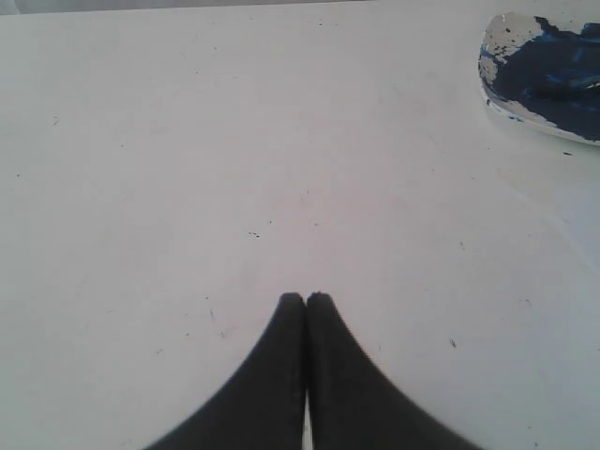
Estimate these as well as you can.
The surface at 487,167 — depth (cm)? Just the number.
37.5

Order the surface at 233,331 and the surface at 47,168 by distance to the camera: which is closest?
surface at 233,331

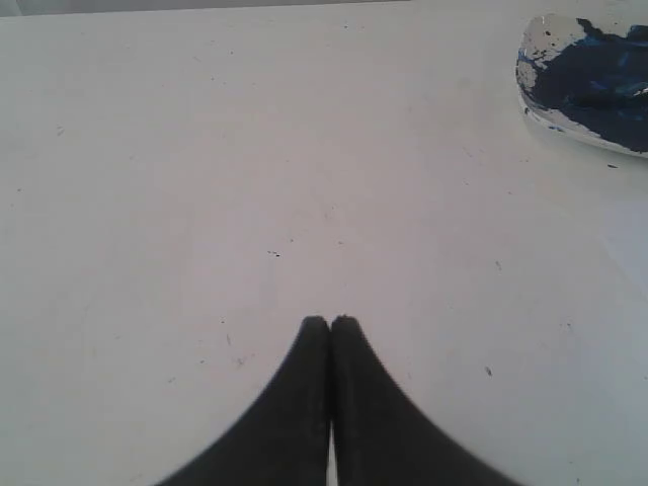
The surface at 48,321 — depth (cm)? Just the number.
28.9

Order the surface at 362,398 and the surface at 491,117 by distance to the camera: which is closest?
surface at 362,398

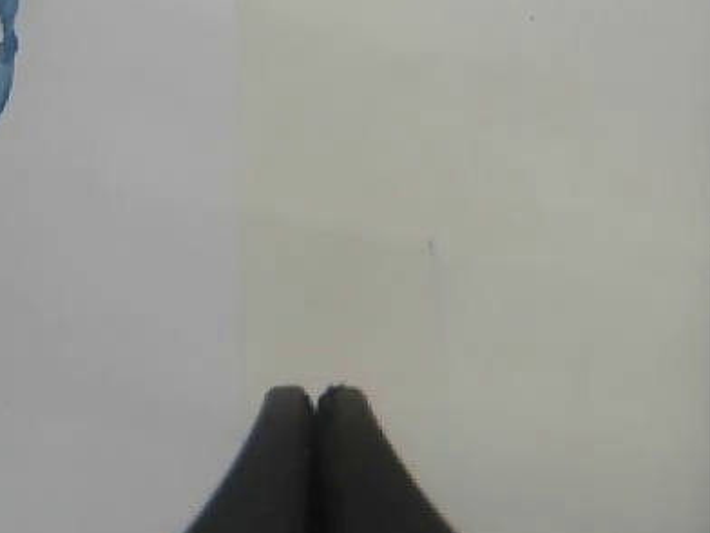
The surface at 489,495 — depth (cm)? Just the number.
25.7

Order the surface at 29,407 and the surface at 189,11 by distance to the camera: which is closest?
surface at 29,407

